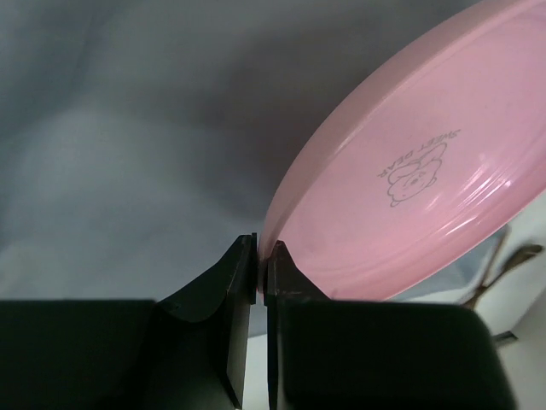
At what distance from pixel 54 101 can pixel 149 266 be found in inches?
4.38

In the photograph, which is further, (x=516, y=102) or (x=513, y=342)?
(x=513, y=342)

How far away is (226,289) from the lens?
0.088m

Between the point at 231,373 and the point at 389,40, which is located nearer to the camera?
the point at 231,373

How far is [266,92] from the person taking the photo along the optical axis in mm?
186

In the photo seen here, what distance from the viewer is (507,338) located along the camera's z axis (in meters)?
0.693

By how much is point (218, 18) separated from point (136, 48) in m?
0.041

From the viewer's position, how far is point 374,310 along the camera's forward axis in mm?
34

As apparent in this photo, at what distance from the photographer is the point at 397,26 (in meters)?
0.197

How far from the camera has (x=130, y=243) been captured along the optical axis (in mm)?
203

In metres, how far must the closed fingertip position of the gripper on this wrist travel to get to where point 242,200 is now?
0.073

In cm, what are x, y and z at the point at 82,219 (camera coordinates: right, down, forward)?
(-10.5, 0.7, 18.4)

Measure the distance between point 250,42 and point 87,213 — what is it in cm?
12.6

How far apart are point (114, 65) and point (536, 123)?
0.205m

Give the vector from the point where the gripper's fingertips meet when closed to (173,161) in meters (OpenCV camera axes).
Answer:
(-0.049, -0.043, 0.036)

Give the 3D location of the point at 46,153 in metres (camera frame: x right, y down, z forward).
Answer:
(-0.109, -0.026, 0.159)

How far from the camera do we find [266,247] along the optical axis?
12.6cm

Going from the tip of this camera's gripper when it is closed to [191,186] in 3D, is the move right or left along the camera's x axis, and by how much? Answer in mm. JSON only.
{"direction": "left", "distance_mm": 42}

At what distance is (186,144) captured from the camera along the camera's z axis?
0.184m

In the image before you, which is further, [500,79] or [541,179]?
[541,179]

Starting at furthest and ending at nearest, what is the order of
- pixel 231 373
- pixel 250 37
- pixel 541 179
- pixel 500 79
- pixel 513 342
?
pixel 513 342, pixel 541 179, pixel 250 37, pixel 500 79, pixel 231 373

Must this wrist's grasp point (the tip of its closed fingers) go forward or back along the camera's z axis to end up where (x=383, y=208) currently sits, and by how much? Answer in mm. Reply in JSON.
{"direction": "forward", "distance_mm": 21}

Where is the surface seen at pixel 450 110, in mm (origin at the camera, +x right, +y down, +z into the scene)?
(72, -39, 135)

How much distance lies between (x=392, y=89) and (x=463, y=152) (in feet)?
0.338

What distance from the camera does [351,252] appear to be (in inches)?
7.38

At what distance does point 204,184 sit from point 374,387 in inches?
7.13

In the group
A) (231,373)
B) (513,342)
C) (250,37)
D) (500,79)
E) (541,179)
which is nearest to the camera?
(231,373)
